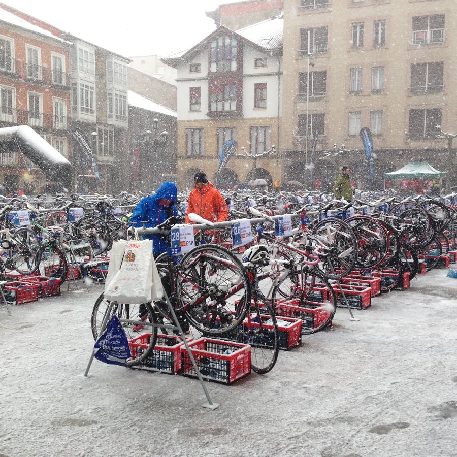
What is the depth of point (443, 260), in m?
11.641
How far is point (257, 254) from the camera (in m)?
5.172
